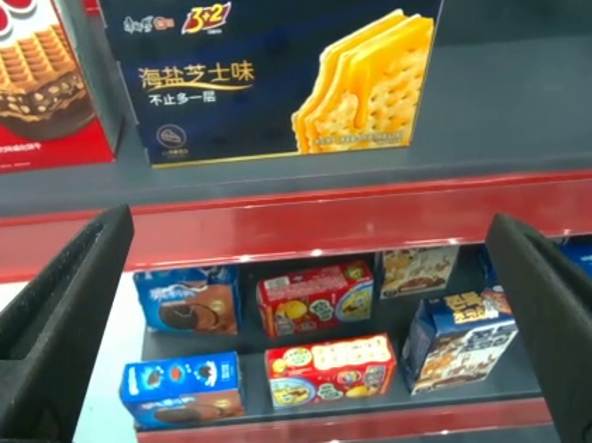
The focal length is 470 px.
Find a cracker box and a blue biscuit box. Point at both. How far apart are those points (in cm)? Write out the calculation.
Cracker box: pixel (336, 370), depth: about 52.2 cm
Blue biscuit box: pixel (177, 391), depth: about 49.3 cm
Difference in the image plane: about 17.3 cm
Depth difference = 52.2 - 49.3 = 2.9 cm
Total distance = sqrt(difference in the image plane^2 + depth difference^2) = sqrt(17.3^2 + 2.9^2) = 17.5 cm
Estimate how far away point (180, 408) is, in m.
0.514
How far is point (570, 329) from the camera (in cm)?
9.1
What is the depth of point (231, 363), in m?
0.506
